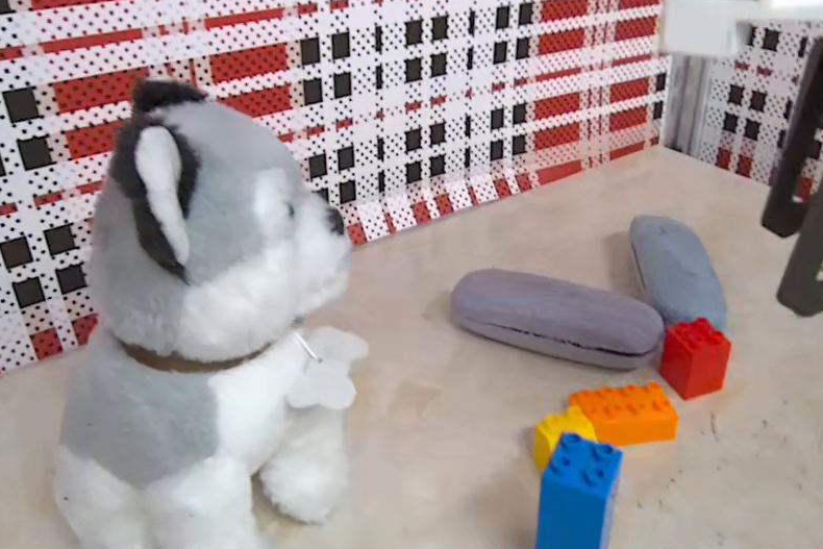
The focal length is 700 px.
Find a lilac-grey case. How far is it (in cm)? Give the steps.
Location: (556, 318)
Edge pixels: (453, 292), (661, 343)
Apparent size = sqrt((661 - 453)^2 + (343 - 292)^2) = 214 px
Actual size ≈ 15.7 cm
Distance = focal length * actual size / apparent size = 700 * 15.7 / 214 = 51.4 cm
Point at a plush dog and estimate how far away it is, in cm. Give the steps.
Location: (202, 396)
Edge pixels: (87, 345), (349, 385)
Apparent size = sqrt((349 - 87)^2 + (385 - 345)^2) = 265 px
Actual size ≈ 12.7 cm
Distance = focal length * actual size / apparent size = 700 * 12.7 / 265 = 33.5 cm
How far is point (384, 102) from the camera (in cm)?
67.5
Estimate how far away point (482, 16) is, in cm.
70.0
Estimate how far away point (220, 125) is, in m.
0.31
